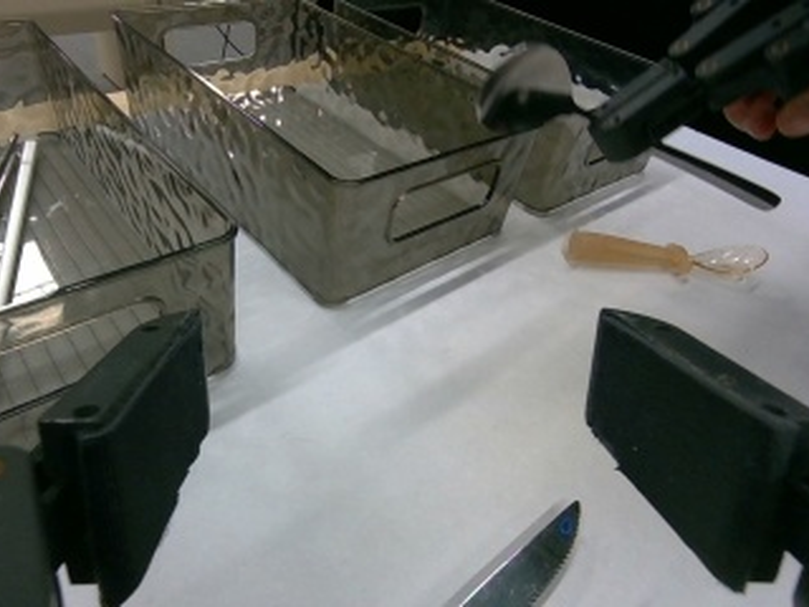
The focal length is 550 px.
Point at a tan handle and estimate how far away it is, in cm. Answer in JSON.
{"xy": [592, 249], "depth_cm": 34.3}
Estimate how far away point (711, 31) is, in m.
0.225
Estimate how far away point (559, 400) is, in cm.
26.2
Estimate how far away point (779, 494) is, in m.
0.063
